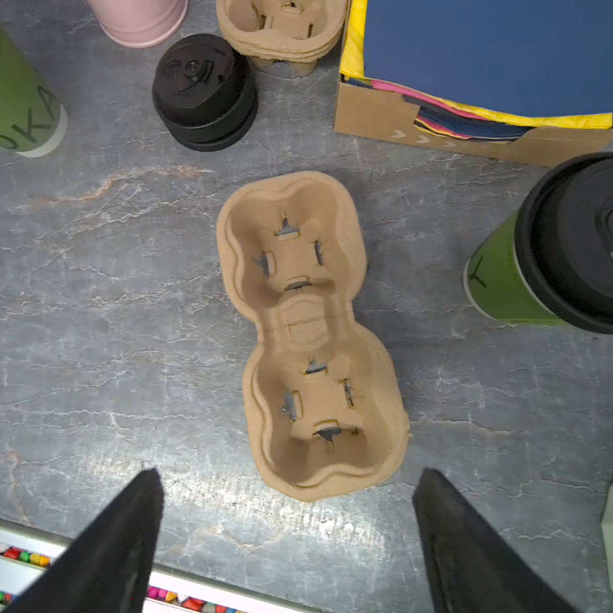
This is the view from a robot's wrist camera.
<question>Which side of the pink pot at (138, 6) would you tap to send it away from the middle of the picture, left or right?</question>
<answer>Right.</answer>
<question>To hold on to the part of the pink pot at (138, 6) with a single half-width crop, which side should I cut away, right or left?</question>
<answer>Right.</answer>
<question>Turn the image upside down: which of the brown pulp cup carrier at (327, 415) or the tan pulp cup carrier at (280, 14) would now appear lower?</question>
<answer>The tan pulp cup carrier.</answer>
